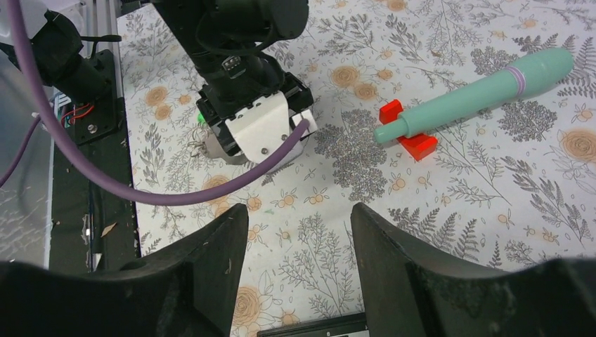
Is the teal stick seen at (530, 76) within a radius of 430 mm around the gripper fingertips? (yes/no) yes
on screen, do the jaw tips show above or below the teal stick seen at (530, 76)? below
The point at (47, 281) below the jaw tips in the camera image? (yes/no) yes
